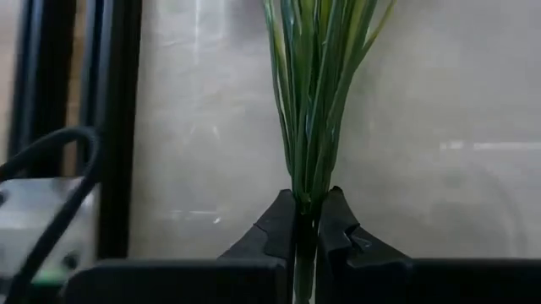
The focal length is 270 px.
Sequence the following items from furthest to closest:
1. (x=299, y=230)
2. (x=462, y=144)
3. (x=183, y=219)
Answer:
(x=183, y=219), (x=462, y=144), (x=299, y=230)

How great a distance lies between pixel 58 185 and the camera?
0.137 m

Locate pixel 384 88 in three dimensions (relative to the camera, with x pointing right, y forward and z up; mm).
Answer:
(51, 124, 30)

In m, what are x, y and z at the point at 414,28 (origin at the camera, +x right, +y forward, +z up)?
(0.065, 0.124, 0.058)

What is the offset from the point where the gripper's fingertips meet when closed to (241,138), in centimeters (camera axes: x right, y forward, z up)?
(-2.6, 3.1, 2.7)

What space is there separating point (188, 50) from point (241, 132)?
2.30 inches

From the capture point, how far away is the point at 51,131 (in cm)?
15.1

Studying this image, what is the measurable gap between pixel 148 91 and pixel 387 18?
0.132 meters

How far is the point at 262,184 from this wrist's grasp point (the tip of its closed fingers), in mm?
30

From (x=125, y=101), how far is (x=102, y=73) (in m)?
0.019

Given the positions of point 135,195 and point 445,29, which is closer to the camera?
point 445,29

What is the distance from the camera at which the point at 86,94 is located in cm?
14.9

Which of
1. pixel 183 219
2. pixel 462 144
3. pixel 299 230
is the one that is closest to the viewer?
pixel 299 230

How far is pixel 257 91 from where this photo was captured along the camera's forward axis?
0.459 feet

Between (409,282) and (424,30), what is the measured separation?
4.91 inches

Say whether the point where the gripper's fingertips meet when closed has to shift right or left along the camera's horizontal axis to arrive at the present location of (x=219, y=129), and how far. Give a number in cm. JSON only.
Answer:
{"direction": "left", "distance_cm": 3.8}

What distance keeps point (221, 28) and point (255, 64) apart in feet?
0.101

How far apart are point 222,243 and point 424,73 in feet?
0.405

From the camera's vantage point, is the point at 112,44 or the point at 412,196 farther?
the point at 112,44

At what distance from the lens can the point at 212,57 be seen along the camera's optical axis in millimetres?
149

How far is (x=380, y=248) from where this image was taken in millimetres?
62

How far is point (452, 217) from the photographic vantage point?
4.44 inches

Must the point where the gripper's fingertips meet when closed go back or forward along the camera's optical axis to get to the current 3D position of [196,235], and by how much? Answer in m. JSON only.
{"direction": "forward", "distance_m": 0.031}

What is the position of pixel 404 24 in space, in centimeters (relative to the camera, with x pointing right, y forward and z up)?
(6.1, 12.5, 6.0)

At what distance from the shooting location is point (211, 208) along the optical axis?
140 mm

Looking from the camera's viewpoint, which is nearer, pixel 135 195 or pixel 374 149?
pixel 374 149

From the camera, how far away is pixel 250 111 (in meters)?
0.140
